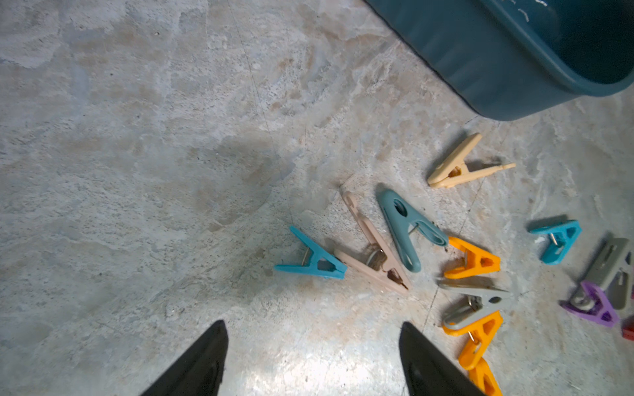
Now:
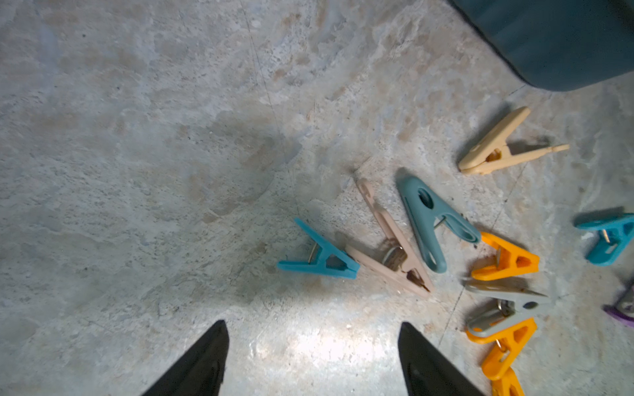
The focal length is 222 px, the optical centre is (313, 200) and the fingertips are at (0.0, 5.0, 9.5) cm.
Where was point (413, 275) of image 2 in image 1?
[393, 274]
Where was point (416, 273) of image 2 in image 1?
[395, 272]
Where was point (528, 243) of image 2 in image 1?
[491, 246]
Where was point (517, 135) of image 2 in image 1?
[475, 156]
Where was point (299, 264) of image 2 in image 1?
[294, 267]
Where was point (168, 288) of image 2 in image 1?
[175, 291]
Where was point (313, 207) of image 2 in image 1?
[305, 217]
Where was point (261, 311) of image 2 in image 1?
[259, 311]
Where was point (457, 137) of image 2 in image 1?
[425, 157]
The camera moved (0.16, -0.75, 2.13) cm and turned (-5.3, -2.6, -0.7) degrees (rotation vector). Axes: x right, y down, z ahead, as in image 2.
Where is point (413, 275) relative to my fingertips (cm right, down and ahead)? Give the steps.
In image 1: (393, 274)
Lens distortion: small
Without the rotation = (393, 274) rotated by (5.3, 2.6, 0.7) degrees = (402, 254)
Shift in y = 254 - 275 = -21 px
Pixels from centre = 254 - 200 = 54 px
Depth = (focal length * move down - pixels from centre * move ahead) / shift = (222 * (-0.75) - 54 * 2.13) / (-21) = (-166.5 - 115.02) / (-21) = -281.52 / (-21) = 13.4 cm
Right of the camera: about 6.1 cm
Down from the camera: about 4.2 cm
Offset = (right, down, depth) - fingertips = (6.1, 4.2, 13.4) - (0.0, 5.0, 9.5) = (6.1, -0.8, 3.9) cm
Between the fingers? no
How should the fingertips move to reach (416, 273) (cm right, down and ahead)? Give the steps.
In image 1: (395, 272)
Lens distortion: small
Without the rotation = (395, 272) rotated by (5.3, 2.6, 0.7) degrees = (404, 252)
Shift in y = 252 - 273 = -21 px
Pixels from centre = 252 - 200 = 52 px
Depth = (focal length * move down - pixels from centre * move ahead) / shift = (222 * (-0.75) - 52 * 2.13) / (-21) = (-166.5 - 110.76) / (-21) = -277.26 / (-21) = 13.2 cm
Right of the camera: about 6.2 cm
Down from the camera: about 4.0 cm
Offset = (right, down, depth) - fingertips = (6.2, 4.0, 13.2) - (0.0, 5.0, 9.5) = (6.2, -1.0, 3.7) cm
Between the fingers? no
